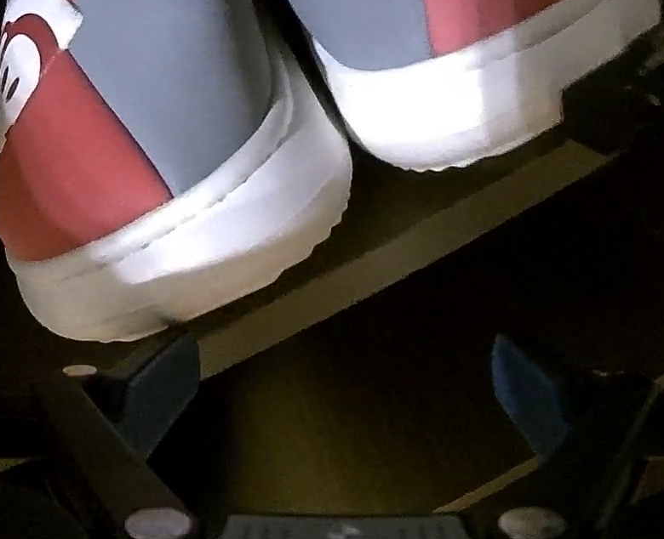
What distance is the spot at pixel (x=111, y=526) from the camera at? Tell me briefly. Somewhere near 6.5 centimeters.
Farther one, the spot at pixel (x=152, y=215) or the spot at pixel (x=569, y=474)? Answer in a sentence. I'd go with the spot at pixel (x=152, y=215).
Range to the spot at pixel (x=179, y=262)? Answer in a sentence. The depth is 14.2 centimeters.
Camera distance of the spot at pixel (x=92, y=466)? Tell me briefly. Depth: 7.6 centimeters.
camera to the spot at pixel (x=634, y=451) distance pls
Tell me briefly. 7.9 centimeters.
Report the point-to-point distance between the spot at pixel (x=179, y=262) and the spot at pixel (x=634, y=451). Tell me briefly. Around 10.3 centimeters, point to point.
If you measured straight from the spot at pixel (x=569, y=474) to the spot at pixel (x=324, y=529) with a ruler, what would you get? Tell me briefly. Close to 3.2 centimeters.
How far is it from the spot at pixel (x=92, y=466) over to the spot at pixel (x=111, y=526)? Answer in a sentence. That's roughly 1.3 centimeters.
